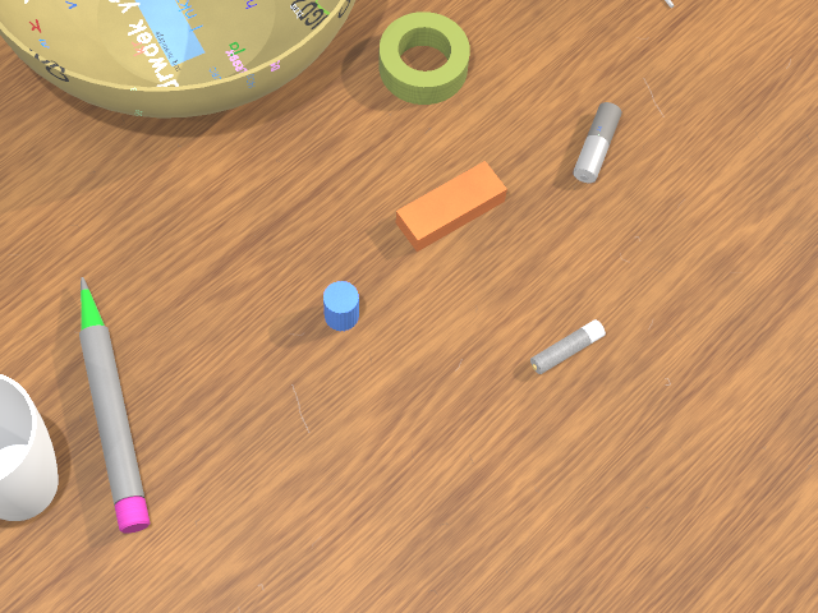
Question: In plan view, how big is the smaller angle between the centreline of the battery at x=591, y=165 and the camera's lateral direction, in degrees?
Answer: 68 degrees

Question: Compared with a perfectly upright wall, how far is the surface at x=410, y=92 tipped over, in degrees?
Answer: 0 degrees

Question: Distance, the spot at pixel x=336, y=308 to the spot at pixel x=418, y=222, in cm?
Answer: 7.4 centimetres

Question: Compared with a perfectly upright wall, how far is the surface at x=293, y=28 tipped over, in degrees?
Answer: 56 degrees

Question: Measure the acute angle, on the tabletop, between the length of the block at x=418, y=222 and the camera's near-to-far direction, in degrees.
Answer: 52 degrees

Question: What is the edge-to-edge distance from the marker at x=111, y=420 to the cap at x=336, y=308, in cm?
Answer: 11.6 centimetres

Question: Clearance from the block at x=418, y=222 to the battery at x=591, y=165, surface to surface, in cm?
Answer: 4.3 centimetres

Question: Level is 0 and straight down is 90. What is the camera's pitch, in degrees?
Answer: 66 degrees

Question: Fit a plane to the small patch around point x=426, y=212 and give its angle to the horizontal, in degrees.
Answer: 0 degrees

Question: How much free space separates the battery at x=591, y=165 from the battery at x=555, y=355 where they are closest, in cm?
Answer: 8.9 centimetres

